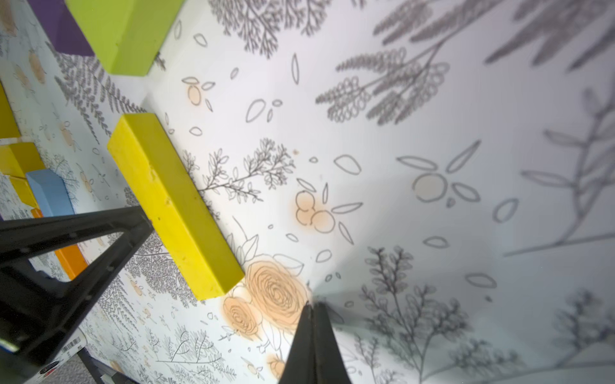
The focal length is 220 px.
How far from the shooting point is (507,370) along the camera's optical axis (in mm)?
69

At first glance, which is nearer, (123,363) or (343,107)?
(343,107)

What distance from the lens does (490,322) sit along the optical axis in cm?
6.7

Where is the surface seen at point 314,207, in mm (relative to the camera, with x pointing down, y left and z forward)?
(5, -2, 83)

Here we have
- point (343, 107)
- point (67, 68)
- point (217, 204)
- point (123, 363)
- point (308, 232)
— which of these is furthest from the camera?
point (123, 363)

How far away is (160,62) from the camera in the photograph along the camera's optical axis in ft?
0.315

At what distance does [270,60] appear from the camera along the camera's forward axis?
0.237 feet

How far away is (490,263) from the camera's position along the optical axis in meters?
0.061

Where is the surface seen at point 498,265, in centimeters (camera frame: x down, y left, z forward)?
(1.9, -5.3, 6.1)

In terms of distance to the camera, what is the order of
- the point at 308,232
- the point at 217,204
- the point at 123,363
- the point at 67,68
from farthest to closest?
the point at 123,363 > the point at 67,68 > the point at 217,204 > the point at 308,232

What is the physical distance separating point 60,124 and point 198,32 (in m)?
0.178

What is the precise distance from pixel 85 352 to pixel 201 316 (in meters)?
0.640

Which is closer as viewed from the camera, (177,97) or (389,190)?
(389,190)

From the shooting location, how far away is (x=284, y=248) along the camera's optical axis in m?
0.098

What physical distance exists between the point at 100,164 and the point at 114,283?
15.1 centimetres

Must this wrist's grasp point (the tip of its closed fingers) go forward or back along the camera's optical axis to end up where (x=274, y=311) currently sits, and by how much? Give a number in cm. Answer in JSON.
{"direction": "forward", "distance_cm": 2.1}

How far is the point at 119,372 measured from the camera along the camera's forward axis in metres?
0.410

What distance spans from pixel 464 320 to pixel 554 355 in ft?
0.072

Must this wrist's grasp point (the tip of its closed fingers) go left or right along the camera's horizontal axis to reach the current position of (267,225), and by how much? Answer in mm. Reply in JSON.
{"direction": "left", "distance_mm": 20}

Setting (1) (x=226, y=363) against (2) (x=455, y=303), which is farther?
(1) (x=226, y=363)

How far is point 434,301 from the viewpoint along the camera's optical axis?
73 millimetres

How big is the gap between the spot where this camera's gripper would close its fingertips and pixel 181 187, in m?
0.084

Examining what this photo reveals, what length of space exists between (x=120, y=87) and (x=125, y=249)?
0.085 metres

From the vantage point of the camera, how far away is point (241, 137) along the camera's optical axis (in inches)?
3.48

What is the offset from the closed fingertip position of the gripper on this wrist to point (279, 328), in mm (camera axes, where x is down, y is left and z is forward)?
(18, 17, 23)

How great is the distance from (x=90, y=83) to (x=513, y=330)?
8.91 inches

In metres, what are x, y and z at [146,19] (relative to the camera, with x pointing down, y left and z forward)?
(-0.058, 0.059, 0.077)
